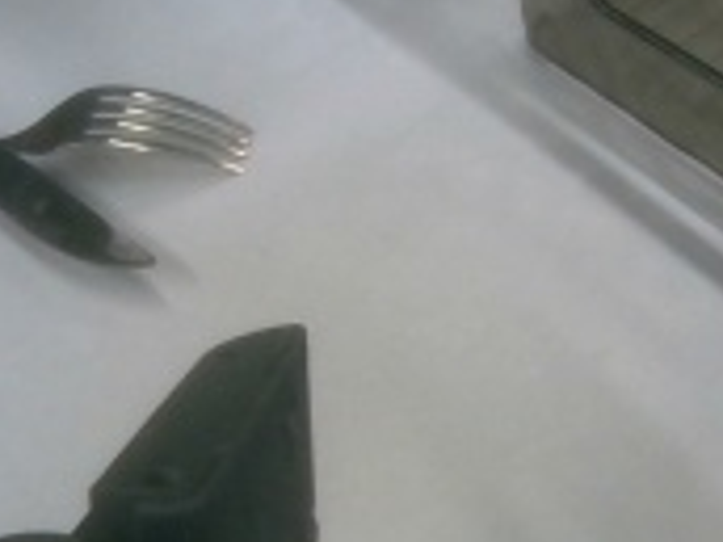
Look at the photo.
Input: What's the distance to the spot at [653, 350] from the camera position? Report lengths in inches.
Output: 7.7
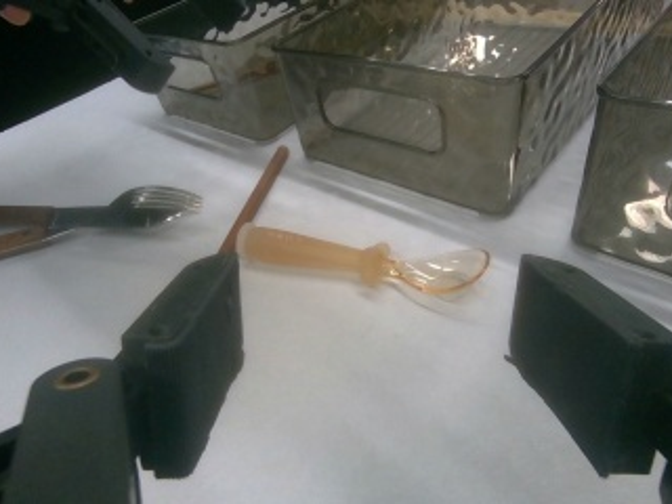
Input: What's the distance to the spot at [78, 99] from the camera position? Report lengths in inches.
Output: 19.2
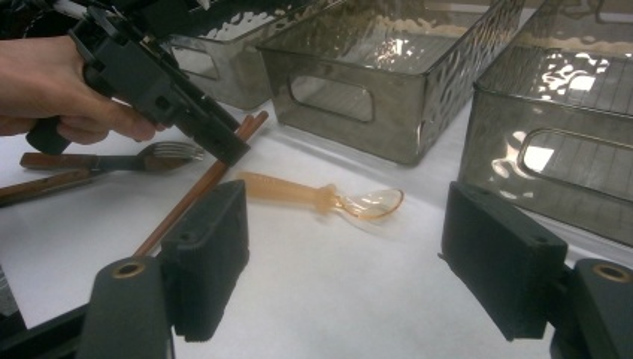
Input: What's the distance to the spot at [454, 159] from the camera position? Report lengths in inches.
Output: 9.9
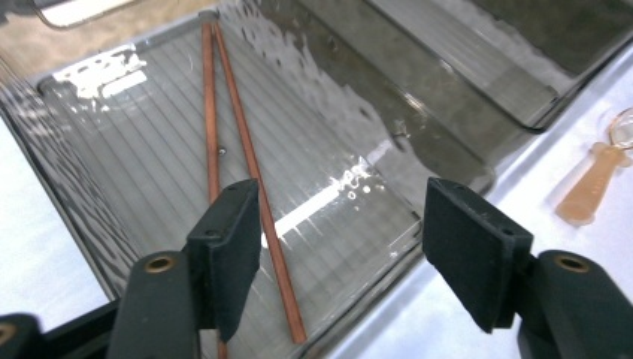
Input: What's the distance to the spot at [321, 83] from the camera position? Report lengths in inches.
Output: 8.6
